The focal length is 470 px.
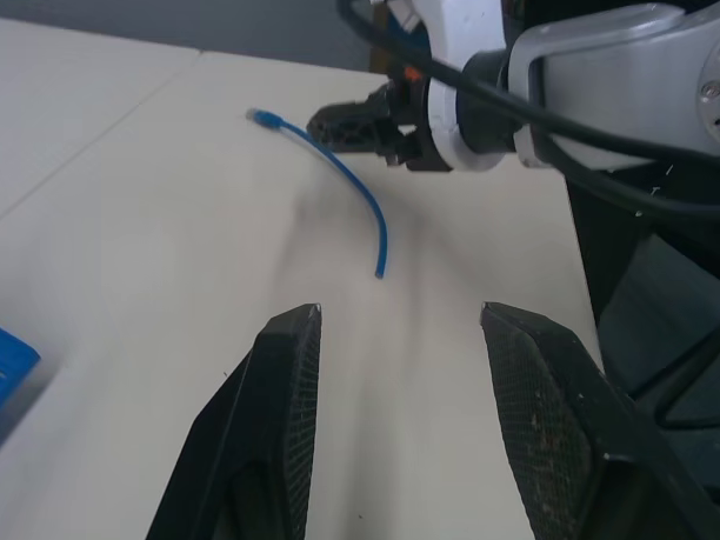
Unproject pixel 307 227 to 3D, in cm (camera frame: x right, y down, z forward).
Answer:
(-3.7, -3.0, 32.8)

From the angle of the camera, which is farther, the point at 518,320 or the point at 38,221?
the point at 38,221

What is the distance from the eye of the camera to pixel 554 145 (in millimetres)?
168

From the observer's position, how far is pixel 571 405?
0.201 feet

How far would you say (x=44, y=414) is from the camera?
217 millimetres

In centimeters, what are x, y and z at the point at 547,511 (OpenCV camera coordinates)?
(2.8, 3.6, 6.8)

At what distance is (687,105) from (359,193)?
0.237 metres

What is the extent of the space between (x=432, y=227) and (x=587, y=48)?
0.613ft

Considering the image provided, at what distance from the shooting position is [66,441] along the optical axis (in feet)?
0.684

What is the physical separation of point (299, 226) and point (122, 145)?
183 mm

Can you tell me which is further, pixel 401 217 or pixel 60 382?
pixel 401 217

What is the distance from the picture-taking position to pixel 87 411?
22.0 cm

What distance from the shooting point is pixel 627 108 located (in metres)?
0.155

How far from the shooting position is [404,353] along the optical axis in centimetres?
25.5

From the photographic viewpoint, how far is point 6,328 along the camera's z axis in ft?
0.814

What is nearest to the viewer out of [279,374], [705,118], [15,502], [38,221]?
[279,374]

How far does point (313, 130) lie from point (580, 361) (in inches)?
9.01

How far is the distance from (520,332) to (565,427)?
0.065 ft

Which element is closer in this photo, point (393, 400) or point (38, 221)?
point (393, 400)

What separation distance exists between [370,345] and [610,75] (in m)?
0.168

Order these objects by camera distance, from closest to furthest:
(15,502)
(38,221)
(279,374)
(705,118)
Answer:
1. (279,374)
2. (705,118)
3. (15,502)
4. (38,221)

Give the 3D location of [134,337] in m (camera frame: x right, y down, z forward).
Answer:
(-0.122, 0.036, 0.251)

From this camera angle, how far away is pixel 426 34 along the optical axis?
0.200 metres
